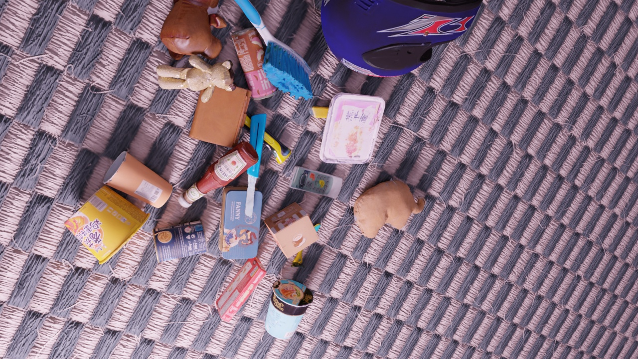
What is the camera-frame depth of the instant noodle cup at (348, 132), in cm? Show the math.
Opposite edges: (359, 94), (345, 163)
True size across the line of sight ≈ 16.9 cm
Size in pixels = √((359 − 345)² + (163 − 94)²) = 70 px
Focal length ≈ 460 px
Depth = focal length × true size / size in pixels = 460 × 16.9 / 70 = 111.1 cm
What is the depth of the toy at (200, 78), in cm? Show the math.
Opposite edges: (156, 73), (235, 86)
True size across the line of sight ≈ 15.9 cm
Size in pixels = √((235 − 156)² + (86 − 73)²) = 80 px
Depth = focal length × true size / size in pixels = 460 × 15.9 / 80 = 91.4 cm
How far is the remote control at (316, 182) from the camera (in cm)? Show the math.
Opposite edges: (291, 176), (341, 188)
True size across the line of sight ≈ 12.8 cm
Size in pixels = √((341 − 291)² + (188 − 176)²) = 51 px
Depth = focal length × true size / size in pixels = 460 × 12.8 / 51 = 115.5 cm
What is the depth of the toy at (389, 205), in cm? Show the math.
Opposite edges: (359, 228), (409, 186)
True size across the line of sight ≈ 17.3 cm
Size in pixels = √((409 − 359)² + (228 − 186)²) = 65 px
Depth = focal length × true size / size in pixels = 460 × 17.3 / 65 = 122.4 cm
